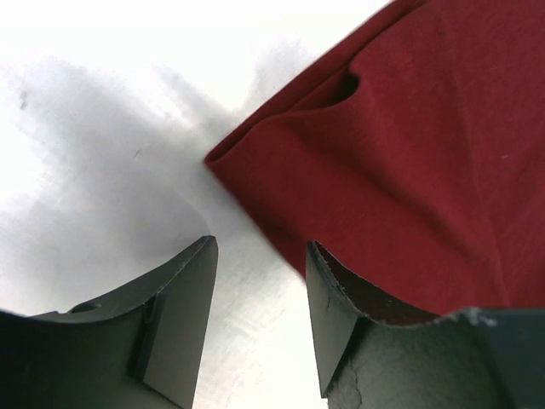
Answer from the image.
is the cloth seen at (426, 170) more distant from the lens than point (31, 182)
(1) Yes
(2) No
Answer: 1
Can you tell how far point (126, 97) is from the camera?
(1) 0.218 m
(2) 0.120 m
(3) 0.394 m
Answer: 2
Looking at this photo, what's the depth of point (507, 243)?
(1) 0.086 m
(2) 0.050 m
(3) 0.149 m
(4) 0.256 m
Answer: 4
What depth would a depth sensor at the camera report for point (528, 266)?
(1) 0.281 m
(2) 0.194 m
(3) 0.407 m
(4) 0.134 m
Answer: 1
How much is the distance from the cloth seen at (426, 170) to point (261, 339)?
(1) 0.133 m
(2) 0.090 m
Answer: 1
Which of these two is further from the camera: point (261, 339), point (263, 192)?
(1) point (261, 339)
(2) point (263, 192)
Answer: 1
Checking: how far is point (321, 69) from my camera right now?
(1) 0.076 m
(2) 0.147 m
Answer: 2
